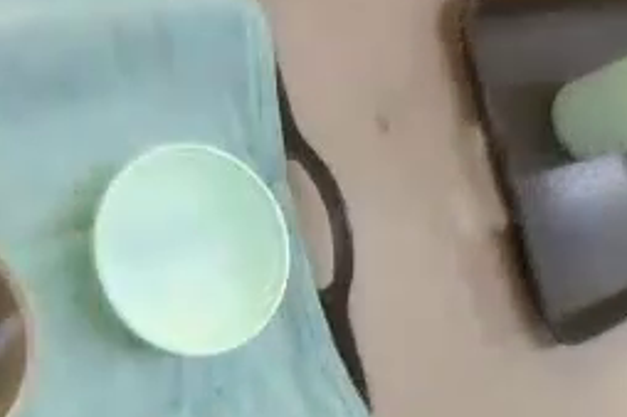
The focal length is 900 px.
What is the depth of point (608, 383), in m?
0.72
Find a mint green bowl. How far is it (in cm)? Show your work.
Location: (191, 233)
Edges: (177, 147), (206, 354)
Apparent span = √((206 - 177)² + (354 - 147)²) = 209 px
True span ≈ 11.2 cm
Depth = focal length · true span / apparent span = 900 · 11.2 / 209 = 48.2 cm
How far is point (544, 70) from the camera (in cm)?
72.4
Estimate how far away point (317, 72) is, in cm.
60.3
